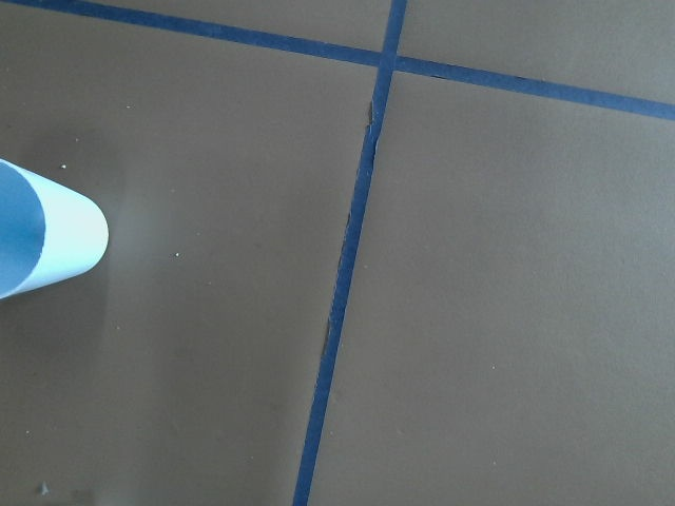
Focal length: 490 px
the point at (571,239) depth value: 32.4 centimetres
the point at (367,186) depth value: 32.9 centimetres
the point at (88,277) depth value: 33.6 centimetres
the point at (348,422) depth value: 33.0 centimetres
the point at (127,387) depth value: 33.5 centimetres
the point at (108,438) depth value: 33.5 centimetres
